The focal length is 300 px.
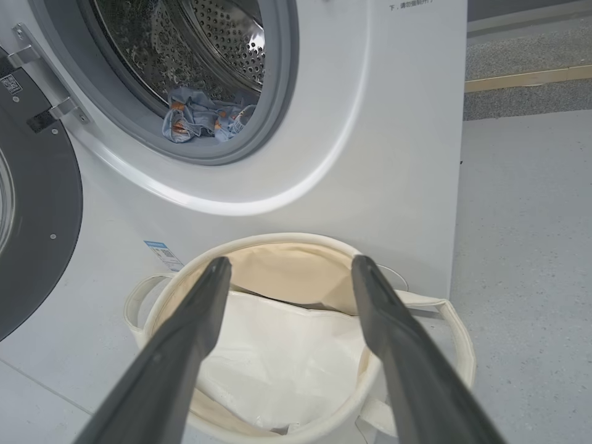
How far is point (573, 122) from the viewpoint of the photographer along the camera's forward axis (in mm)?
765

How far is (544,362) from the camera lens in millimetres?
421

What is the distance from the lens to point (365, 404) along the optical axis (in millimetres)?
256

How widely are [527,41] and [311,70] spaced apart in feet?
3.169

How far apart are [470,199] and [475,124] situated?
12.95 inches

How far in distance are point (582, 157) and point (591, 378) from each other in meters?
0.517

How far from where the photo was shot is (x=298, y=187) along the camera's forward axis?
1.335 ft

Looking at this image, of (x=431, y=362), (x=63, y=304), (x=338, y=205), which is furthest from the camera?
(x=63, y=304)

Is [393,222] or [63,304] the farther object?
[63,304]

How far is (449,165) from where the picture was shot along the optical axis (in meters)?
0.299

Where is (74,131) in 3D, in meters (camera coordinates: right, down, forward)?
(-0.354, -0.144, 0.475)

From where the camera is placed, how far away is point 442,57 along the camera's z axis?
237mm

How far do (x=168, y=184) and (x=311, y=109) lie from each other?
30.3 centimetres

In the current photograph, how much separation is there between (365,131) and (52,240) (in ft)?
1.584

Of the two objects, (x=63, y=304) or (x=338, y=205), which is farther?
(x=63, y=304)

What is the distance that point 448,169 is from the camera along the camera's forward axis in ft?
0.994

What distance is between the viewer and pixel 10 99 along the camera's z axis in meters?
0.381

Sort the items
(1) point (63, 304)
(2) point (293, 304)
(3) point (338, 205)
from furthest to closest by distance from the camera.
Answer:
(1) point (63, 304)
(2) point (293, 304)
(3) point (338, 205)

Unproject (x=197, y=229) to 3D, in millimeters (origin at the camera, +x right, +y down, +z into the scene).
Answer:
(-183, 15, 560)

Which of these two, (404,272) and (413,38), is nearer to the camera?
(413,38)

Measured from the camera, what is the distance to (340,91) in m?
0.301

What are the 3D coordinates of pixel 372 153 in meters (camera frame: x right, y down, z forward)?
(0.079, -0.071, 0.319)

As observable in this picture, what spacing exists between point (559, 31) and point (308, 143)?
3.367 feet
